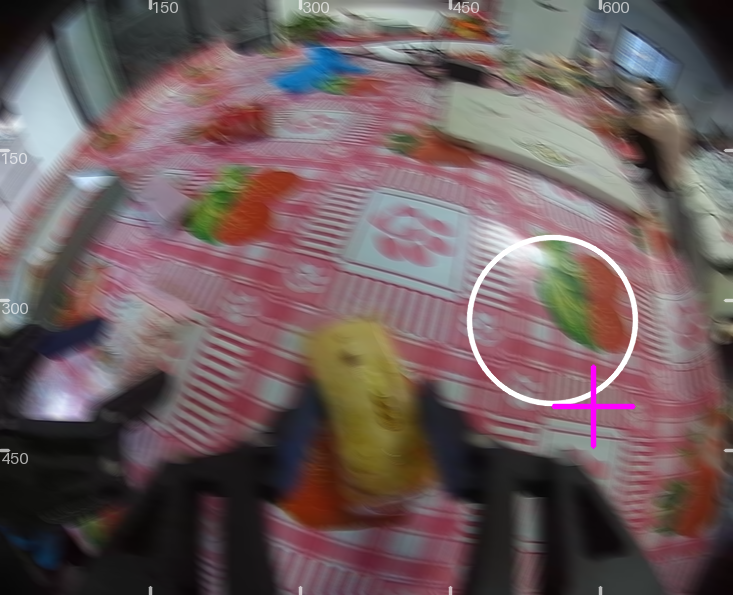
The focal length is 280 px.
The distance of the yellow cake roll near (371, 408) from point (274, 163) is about 197mm.
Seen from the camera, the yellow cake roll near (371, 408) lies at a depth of 106mm.
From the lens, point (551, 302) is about 144mm away.
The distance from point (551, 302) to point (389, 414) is 118mm.
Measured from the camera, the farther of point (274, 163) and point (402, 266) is point (274, 163).
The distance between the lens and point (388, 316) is 141mm.
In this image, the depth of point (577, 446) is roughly 109mm.
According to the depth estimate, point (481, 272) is 152mm from the camera.
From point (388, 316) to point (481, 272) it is 61mm.
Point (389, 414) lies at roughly 104mm from the camera.
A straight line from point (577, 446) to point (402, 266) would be 142mm long.
